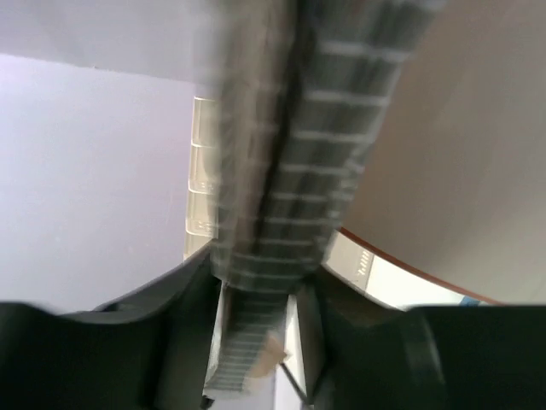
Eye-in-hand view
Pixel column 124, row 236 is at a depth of 820 millimeters.
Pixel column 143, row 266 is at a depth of 834 millimeters.
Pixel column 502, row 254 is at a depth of 93 millimeters.
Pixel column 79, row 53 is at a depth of 707 millimeters.
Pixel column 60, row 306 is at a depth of 787 millimeters.
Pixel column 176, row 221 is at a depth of 850 millimeters.
